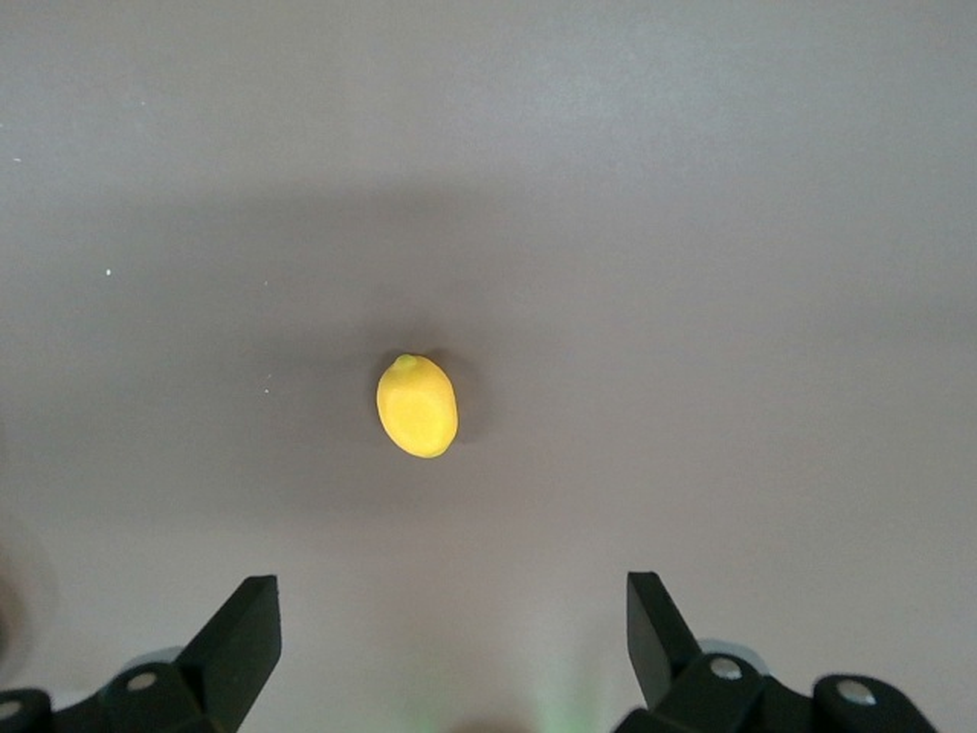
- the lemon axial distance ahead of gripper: 30.6 cm.
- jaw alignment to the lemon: Left: 4.6 cm; up: 0.5 cm.
